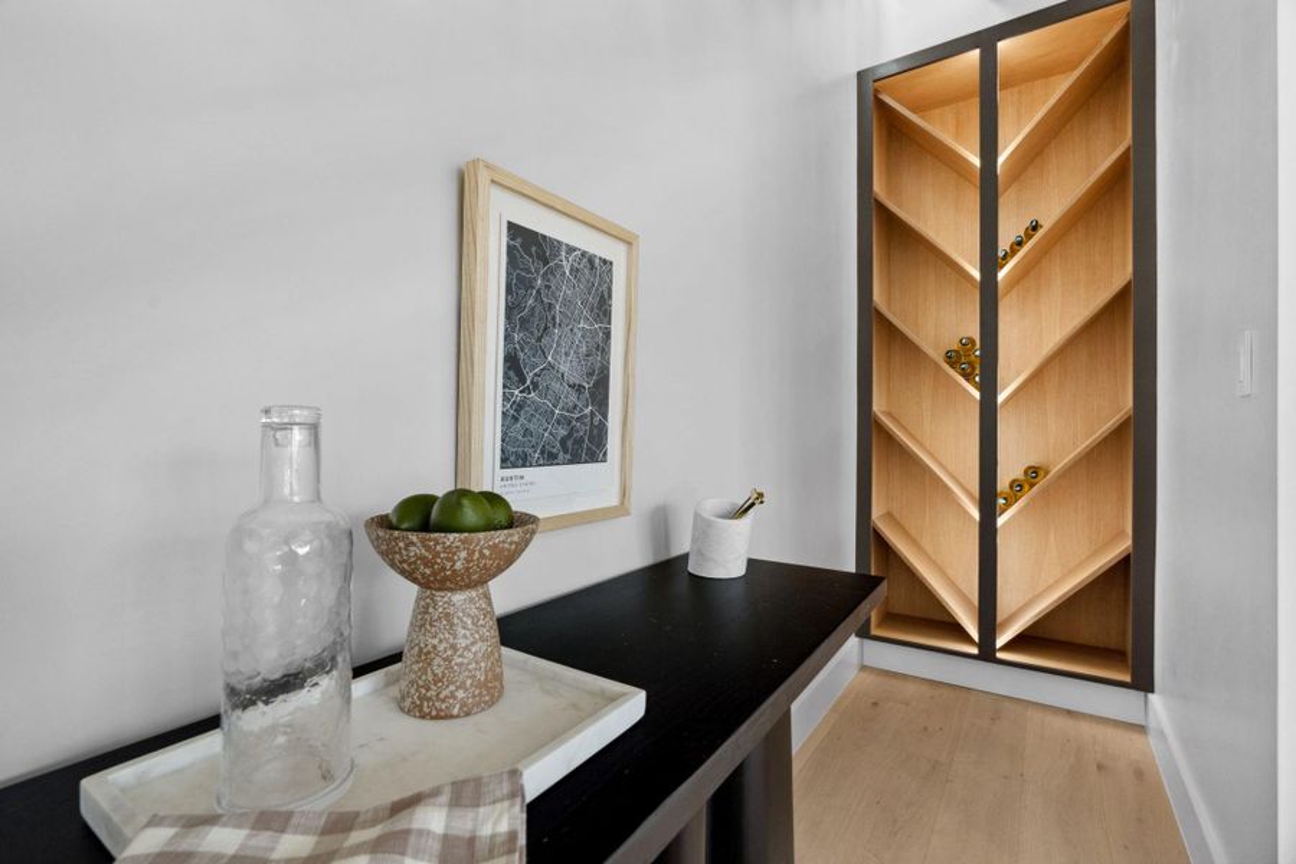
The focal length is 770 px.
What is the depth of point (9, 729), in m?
0.582
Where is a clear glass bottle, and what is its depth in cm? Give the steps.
Pixel: (285, 632)
Edge pixels: (282, 805), (291, 405)
Span in pixels = sqrt((291 - 282)^2 + (805 - 405)^2) = 400 px
Real span: about 29.5 cm
Distance from the camera = focal length * real span / span in pixels = 770 * 29.5 / 400 = 56.8 cm
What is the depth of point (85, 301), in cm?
61.1
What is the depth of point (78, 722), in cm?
61.1
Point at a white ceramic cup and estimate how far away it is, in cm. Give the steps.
Pixel: (719, 540)
Edge pixels: (717, 578), (720, 498)
Span in pixels = sqrt((720 - 717)^2 + (578 - 498)^2) = 80 px
Real span: about 12.0 cm
Distance from the camera = focal length * real span / span in pixels = 770 * 12.0 / 80 = 115.5 cm
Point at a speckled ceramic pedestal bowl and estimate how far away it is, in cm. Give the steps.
Pixel: (451, 614)
Edge pixels: (450, 716), (452, 534)
Span in pixels = sqrt((452 - 450)^2 + (716 - 534)^2) = 182 px
Real span: about 15.7 cm
Distance from the camera = focal length * real span / span in pixels = 770 * 15.7 / 182 = 66.4 cm
